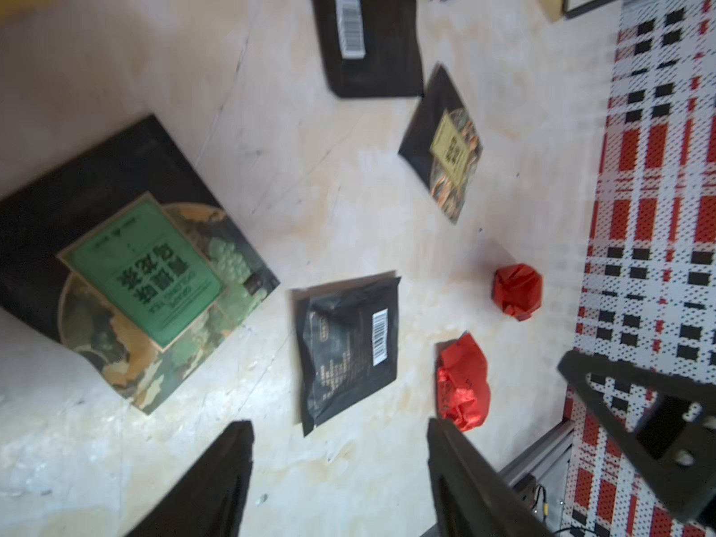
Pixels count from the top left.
the green-label sachet at [122, 283] horizontal side vs hand: Left
gripper approach offset of the green-label sachet at [122, 283]: 0.043 m
tool-frame up/down offset to the green-label sachet at [122, 283]: Up: 0.027 m
